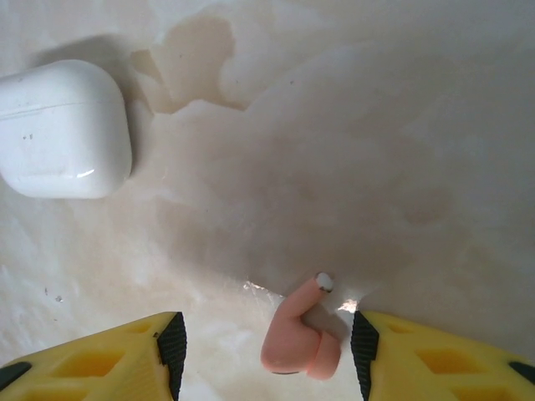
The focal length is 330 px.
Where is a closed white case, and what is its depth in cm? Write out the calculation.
Pixel: (65, 129)
Endpoints: (66, 60), (66, 198)
Size in the image = 198 − 60 = 138 px
Real size ≈ 4.5 cm
Depth = focal length × real size ÷ size in the image = 330 × 4.5 ÷ 138 = 10.8 cm
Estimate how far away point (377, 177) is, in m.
0.082
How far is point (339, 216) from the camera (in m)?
0.088
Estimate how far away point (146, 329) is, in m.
0.079
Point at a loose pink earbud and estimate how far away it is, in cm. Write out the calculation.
Pixel: (297, 338)
Endpoints: (298, 372), (311, 277)
Size in the image = √((311 − 298)² + (372 − 277)²) = 96 px
Real size ≈ 2.8 cm
Depth = focal length × real size ÷ size in the image = 330 × 2.8 ÷ 96 = 9.6 cm
